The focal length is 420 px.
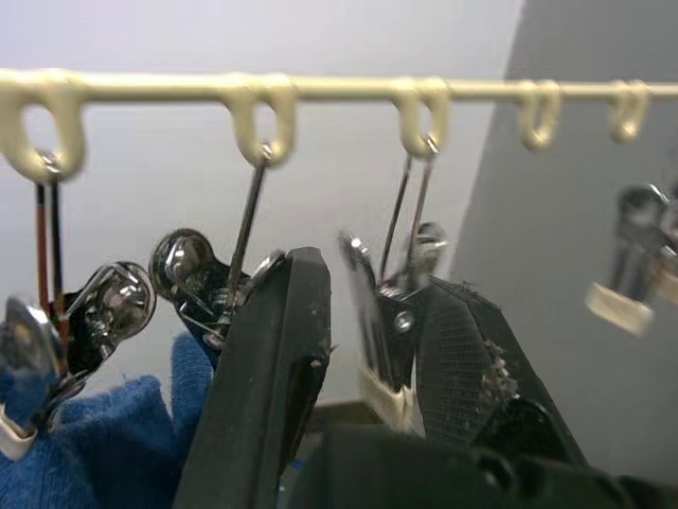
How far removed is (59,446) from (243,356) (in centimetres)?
8.3

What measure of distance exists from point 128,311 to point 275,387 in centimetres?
7.4

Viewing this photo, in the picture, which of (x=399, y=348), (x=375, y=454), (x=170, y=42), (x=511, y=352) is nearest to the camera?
(x=375, y=454)

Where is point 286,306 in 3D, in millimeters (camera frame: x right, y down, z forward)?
(-9, 10, 74)

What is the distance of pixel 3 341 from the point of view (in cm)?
10.4

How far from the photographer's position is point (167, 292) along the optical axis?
11.4 cm

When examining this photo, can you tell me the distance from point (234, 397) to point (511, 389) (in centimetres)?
4.2

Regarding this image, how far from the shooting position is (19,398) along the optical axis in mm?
106

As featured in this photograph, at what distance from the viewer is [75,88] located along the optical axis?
94 mm

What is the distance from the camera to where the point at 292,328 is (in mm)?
71

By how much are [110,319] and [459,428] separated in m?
0.096

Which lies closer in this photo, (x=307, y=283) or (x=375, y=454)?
(x=375, y=454)

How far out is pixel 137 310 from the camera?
117 millimetres

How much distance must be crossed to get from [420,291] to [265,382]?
4.6 centimetres

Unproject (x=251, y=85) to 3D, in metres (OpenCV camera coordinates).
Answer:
(-0.027, -0.052, 0.129)

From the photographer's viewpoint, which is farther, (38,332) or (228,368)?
(38,332)

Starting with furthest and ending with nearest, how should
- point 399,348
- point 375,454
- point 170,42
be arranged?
point 170,42, point 399,348, point 375,454

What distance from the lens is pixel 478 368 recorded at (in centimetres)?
7.0

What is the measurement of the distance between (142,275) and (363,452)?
0.092m

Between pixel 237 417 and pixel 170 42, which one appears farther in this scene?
pixel 170 42

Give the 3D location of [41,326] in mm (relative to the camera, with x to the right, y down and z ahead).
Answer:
(-74, 18, 102)

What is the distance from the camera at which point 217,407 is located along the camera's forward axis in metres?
0.059

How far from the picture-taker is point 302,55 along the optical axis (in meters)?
0.634
